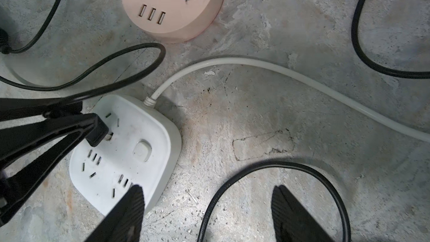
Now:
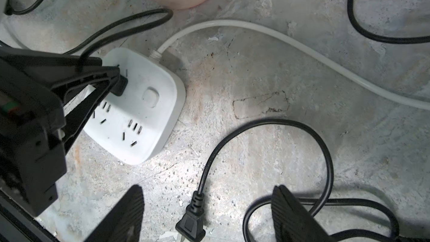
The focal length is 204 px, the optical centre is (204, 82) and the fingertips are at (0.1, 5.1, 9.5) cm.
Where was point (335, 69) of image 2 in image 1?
[345, 103]
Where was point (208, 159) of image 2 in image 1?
[208, 207]
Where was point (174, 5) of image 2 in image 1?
[168, 40]
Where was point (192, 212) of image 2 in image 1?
out of view
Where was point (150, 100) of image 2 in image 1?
[142, 154]
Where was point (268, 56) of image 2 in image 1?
[268, 91]
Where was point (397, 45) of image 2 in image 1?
[411, 79]
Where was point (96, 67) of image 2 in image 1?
[71, 118]
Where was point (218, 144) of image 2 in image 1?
[218, 190]
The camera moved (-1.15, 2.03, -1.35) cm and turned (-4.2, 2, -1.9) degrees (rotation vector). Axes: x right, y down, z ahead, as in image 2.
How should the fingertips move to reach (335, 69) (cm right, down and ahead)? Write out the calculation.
Match in image 1: (345, 103)
Lens distortion: small, but non-square pixels can throw off triangulation
Depth by eye ≈ 19.7 cm
Right of the camera ≈ 12.7 cm
Down from the camera ≈ -1.1 cm
Offset = (right, down, depth) - fingertips = (12.7, -1.1, 19.7) - (0.1, 5.1, 9.5) = (12.6, -6.2, 10.2) cm
Between the fingers? no
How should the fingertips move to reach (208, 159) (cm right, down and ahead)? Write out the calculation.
Match in image 1: (208, 207)
Lens distortion: small, but non-square pixels can throw off triangulation
Depth by eye ≈ 20.3 cm
Right of the camera ≈ 0.5 cm
Down from the camera ≈ 7.2 cm
Offset = (right, down, depth) - fingertips = (0.5, 7.2, 20.3) - (0.1, 5.1, 9.5) = (0.4, 2.1, 10.8) cm
Between the fingers? no
